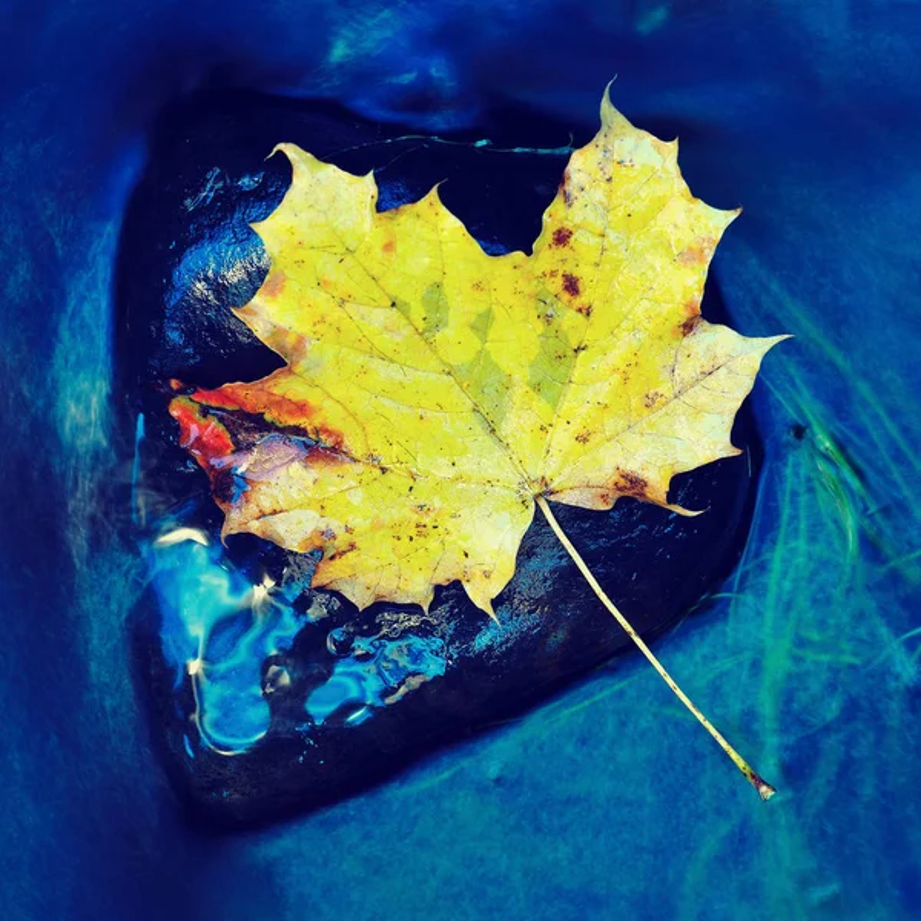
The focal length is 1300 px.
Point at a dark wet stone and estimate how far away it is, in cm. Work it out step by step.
Location: (289, 640)
Endpoints: (258, 100), (412, 757)
Apparent size = sqrt((412 - 258)^2 + (757 - 100)^2) = 675 px
True size: about 19.1 cm
Distance from the camera = focal length * true size / apparent size = 1300 * 19.1 / 675 = 36.8 cm
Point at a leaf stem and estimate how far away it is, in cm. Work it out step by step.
Location: (653, 662)
Endpoints: (536, 496), (766, 797)
Apparent size = sqrt((766 - 536)^2 + (797 - 496)^2) = 379 px
True size: about 9.4 cm
Distance from the camera = focal length * true size / apparent size = 1300 * 9.4 / 379 = 32.2 cm
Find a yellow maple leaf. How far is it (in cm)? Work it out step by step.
Location: (472, 370)
Endpoints: (207, 468), (705, 272)
Apparent size = sqrt((705 - 207)^2 + (468 - 272)^2) = 535 px
True size: about 13.2 cm
Distance from the camera = focal length * true size / apparent size = 1300 * 13.2 / 535 = 32.1 cm
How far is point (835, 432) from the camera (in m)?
0.37
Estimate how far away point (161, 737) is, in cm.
37.5
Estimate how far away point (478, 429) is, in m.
0.32
